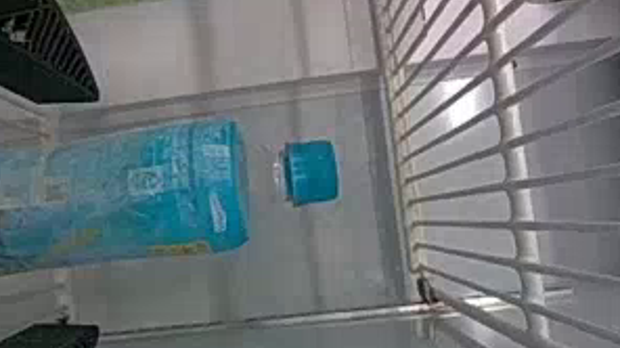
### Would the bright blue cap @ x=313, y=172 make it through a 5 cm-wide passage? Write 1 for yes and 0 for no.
1

